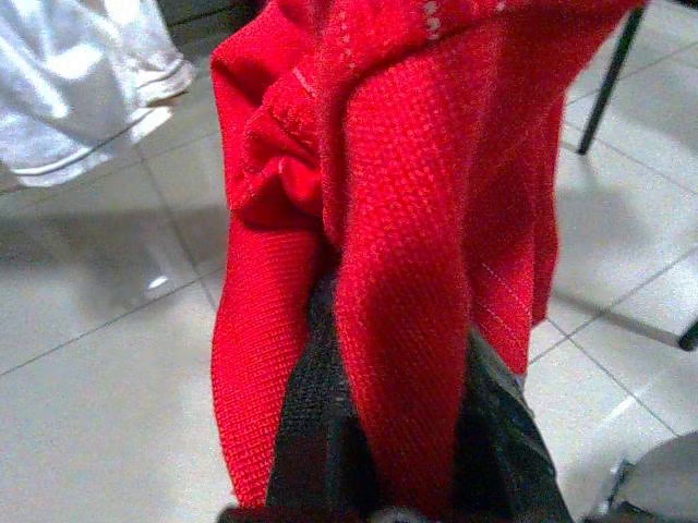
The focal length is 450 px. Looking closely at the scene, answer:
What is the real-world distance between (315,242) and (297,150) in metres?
0.021

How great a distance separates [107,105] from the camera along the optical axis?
0.341 m

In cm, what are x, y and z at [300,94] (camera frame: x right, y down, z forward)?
(-1.0, -3.3, 8.2)

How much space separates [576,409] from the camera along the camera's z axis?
2.450 feet

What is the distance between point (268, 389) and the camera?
3.31 inches

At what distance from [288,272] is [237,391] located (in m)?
0.026

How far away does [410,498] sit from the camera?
0.056m

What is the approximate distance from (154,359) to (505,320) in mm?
846

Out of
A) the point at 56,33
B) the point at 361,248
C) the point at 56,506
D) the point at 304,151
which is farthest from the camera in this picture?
the point at 56,506

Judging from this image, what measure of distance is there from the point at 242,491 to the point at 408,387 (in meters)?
0.046

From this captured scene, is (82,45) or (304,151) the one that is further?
(82,45)

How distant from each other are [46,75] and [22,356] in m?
0.734

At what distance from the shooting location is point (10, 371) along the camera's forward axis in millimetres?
814

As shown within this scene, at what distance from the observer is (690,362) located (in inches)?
30.62

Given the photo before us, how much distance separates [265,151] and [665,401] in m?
0.884

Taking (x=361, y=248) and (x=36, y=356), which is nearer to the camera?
(x=361, y=248)

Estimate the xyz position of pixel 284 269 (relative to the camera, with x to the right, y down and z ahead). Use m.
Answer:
(-0.014, 0.000, 0.094)

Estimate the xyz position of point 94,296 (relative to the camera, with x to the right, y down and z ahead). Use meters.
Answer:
(-0.533, 0.060, 0.903)

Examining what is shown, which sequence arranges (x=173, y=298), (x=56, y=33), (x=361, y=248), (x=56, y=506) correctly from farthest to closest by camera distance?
(x=173, y=298)
(x=56, y=506)
(x=56, y=33)
(x=361, y=248)

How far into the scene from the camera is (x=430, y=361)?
54 mm

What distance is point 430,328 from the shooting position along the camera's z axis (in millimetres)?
54

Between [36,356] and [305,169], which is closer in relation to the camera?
[305,169]

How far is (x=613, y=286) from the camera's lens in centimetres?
87.8
